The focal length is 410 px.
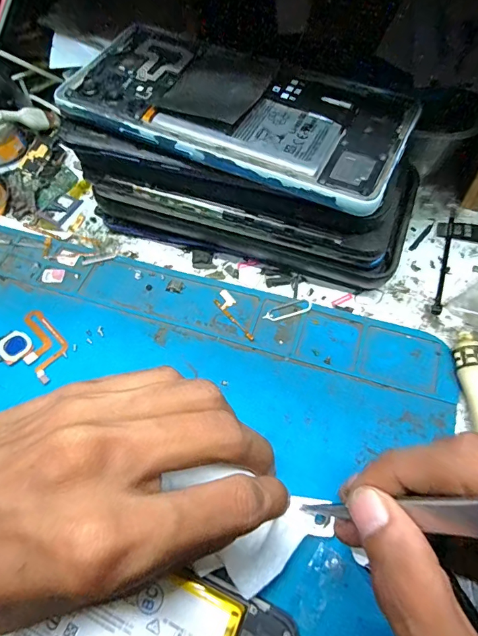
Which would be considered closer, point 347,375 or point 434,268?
point 347,375

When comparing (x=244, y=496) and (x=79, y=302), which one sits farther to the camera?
(x=79, y=302)

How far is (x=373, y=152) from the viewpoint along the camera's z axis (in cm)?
16.9

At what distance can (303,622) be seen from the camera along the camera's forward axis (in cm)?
15.0

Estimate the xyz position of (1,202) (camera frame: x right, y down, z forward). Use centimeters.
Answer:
(-15.7, -7.6, 26.8)

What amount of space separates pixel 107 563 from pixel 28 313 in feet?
0.55

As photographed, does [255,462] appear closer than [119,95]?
Yes

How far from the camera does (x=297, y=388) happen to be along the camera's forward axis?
0.635ft

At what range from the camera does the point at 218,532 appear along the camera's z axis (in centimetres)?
11.1

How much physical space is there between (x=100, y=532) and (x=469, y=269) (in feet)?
0.71

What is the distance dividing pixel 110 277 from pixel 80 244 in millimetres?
37

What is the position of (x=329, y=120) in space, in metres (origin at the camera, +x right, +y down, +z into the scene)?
(0.040, -0.088, 0.180)

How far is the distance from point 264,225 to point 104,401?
11.3cm

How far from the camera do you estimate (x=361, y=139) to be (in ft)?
0.57

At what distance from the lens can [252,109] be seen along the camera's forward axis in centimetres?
18.2

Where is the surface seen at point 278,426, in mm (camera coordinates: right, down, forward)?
(18, 50, 185)

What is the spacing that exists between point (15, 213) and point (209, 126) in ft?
0.53

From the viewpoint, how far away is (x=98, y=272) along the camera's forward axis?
238 millimetres

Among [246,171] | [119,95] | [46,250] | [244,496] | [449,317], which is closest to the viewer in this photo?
[244,496]

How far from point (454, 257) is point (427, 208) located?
0.04m

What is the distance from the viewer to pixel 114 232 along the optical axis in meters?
0.26

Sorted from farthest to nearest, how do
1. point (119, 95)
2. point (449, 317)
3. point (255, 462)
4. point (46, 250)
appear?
point (46, 250), point (449, 317), point (119, 95), point (255, 462)

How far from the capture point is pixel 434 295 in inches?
8.49
